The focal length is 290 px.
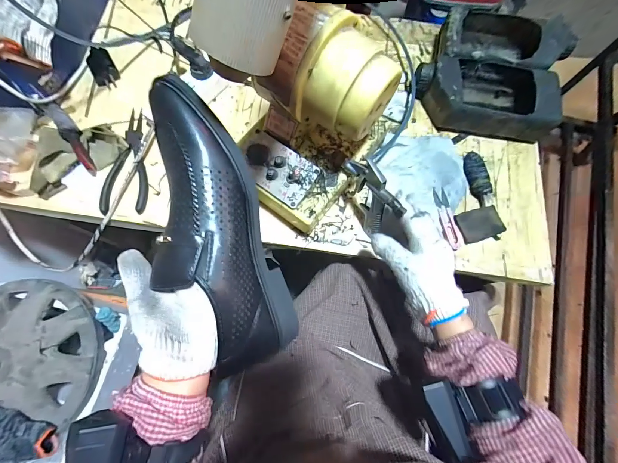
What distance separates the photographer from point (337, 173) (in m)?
0.42

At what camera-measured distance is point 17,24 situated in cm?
39.8

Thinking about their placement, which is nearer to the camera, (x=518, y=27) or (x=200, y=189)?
(x=200, y=189)

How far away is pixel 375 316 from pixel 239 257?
10.46 inches

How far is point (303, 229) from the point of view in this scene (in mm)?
435

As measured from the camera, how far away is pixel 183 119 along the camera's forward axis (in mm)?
256

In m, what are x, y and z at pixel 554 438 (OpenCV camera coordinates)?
(0.218, 0.184, 0.260)

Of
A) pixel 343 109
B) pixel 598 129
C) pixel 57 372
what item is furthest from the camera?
pixel 598 129

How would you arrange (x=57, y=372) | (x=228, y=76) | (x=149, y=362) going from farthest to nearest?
(x=57, y=372)
(x=149, y=362)
(x=228, y=76)

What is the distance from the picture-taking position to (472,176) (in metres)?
0.48

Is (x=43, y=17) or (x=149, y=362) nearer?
(x=149, y=362)

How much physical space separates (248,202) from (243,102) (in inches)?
13.01

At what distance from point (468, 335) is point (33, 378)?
0.67m

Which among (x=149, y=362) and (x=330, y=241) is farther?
(x=330, y=241)

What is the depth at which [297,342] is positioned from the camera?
1.382ft

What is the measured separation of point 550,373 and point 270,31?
3.581 feet

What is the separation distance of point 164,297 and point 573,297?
3.851 feet

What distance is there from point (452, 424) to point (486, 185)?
1.151 ft

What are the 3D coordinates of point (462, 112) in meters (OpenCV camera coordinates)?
(0.247, -0.192, 0.472)

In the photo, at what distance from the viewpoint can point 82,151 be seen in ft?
1.50

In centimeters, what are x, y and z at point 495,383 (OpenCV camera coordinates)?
(18.5, 15.1, 29.0)

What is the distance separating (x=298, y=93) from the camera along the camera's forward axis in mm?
317

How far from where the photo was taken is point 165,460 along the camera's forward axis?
23.3 centimetres
